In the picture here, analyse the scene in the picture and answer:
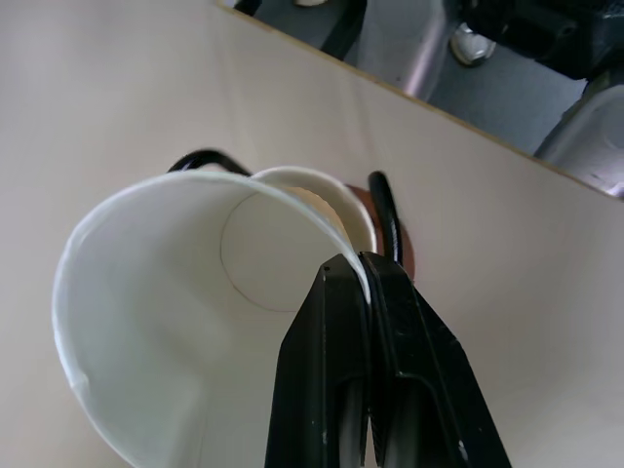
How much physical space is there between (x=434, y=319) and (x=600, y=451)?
0.732ft

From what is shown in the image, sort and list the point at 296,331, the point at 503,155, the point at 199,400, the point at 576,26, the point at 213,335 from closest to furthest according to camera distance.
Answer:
the point at 296,331
the point at 199,400
the point at 213,335
the point at 503,155
the point at 576,26

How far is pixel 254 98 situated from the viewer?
10.71 inches

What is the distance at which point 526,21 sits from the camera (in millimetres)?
338

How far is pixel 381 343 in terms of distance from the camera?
64mm

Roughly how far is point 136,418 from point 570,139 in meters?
0.424

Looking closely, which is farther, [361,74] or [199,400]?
[361,74]

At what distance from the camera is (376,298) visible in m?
0.071

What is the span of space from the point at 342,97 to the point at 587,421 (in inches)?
9.55

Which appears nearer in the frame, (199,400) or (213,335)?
(199,400)

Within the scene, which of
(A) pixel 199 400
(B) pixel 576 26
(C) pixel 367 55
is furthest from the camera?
(C) pixel 367 55

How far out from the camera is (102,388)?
86 mm

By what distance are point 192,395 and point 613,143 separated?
0.413m

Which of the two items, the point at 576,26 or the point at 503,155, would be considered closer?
the point at 503,155

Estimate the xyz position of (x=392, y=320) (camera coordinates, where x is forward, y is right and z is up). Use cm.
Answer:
(6.6, 1.4, -1.5)

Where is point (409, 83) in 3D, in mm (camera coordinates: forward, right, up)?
(399, 102, 160)

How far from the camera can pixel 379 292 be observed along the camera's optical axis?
72mm

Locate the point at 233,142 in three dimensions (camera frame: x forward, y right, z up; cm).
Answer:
(27.0, -5.5, 6.6)

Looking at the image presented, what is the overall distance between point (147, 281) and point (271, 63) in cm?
21.5

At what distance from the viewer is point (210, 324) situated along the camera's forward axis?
13.3 centimetres

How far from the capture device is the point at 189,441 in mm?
94

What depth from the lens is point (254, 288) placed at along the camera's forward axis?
0.153m

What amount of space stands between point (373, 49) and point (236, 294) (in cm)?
34.6
